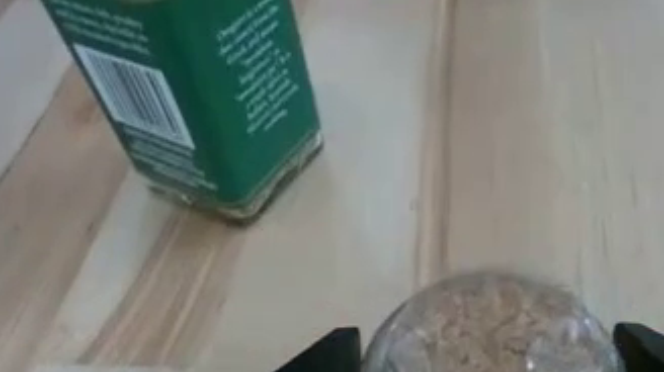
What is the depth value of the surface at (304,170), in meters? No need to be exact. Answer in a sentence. The surface at (304,170) lies at roughly 0.20 m from the camera.
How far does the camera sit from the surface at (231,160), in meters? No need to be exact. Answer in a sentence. From where the picture was taken, the surface at (231,160) is about 0.17 m away.
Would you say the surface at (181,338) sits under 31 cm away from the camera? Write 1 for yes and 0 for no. 1
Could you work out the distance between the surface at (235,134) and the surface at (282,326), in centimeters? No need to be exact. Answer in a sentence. In the real scene, the surface at (235,134) and the surface at (282,326) are separated by 5 cm, point to point.
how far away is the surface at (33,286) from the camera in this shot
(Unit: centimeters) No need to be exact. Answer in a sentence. From where the picture was taken, the surface at (33,286) is about 19 cm away.
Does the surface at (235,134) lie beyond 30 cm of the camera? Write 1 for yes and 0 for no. 0
